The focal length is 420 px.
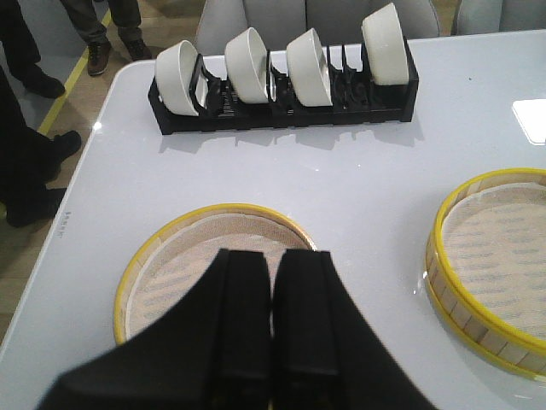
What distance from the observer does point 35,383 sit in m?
0.446

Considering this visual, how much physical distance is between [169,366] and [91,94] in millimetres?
2364

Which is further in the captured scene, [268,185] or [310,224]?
[268,185]

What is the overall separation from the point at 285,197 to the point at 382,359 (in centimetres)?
50.5

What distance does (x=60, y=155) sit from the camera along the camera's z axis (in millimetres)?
1827

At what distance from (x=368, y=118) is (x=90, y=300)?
18.24 inches

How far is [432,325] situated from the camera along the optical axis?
446 millimetres

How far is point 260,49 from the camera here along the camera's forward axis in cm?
67.3

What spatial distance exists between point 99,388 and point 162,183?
0.576 m

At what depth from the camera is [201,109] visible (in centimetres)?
66.6

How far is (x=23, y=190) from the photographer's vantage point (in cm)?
151.3

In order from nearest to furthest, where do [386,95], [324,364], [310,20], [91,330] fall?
1. [324,364]
2. [91,330]
3. [386,95]
4. [310,20]

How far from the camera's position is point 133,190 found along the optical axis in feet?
2.017

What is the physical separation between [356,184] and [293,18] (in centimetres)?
47.3

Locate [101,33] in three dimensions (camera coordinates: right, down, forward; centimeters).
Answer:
(-93.8, -83.0, 230.2)

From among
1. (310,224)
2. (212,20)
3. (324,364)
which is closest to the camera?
(324,364)

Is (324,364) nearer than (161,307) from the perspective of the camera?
Yes

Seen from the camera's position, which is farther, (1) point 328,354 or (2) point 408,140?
(2) point 408,140

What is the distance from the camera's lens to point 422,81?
2.343 feet

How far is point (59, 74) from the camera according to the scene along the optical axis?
2.317 metres

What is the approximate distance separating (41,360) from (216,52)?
612 mm

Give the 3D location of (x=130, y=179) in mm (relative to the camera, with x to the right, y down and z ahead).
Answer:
(-214, -9, 629)

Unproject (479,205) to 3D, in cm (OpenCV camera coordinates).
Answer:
(24.3, 2.3, 49.9)
